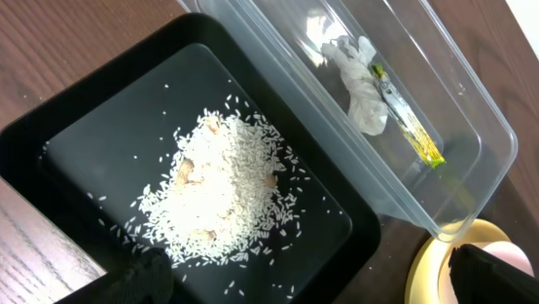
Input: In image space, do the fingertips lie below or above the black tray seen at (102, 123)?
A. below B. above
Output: A
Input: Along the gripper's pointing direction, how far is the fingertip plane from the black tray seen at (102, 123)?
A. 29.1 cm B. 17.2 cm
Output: B
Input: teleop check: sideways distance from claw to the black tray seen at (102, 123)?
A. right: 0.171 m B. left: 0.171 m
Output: B
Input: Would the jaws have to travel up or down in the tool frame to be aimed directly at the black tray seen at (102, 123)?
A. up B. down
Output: B
